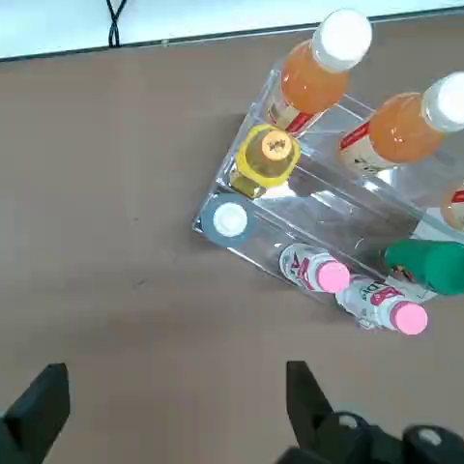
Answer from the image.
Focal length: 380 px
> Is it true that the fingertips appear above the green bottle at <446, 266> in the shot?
No
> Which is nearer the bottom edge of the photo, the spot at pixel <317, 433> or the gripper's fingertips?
The spot at pixel <317, 433>
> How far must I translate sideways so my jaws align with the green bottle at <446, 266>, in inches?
Right: 11.2 inches
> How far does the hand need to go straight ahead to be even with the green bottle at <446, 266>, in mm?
267 millimeters
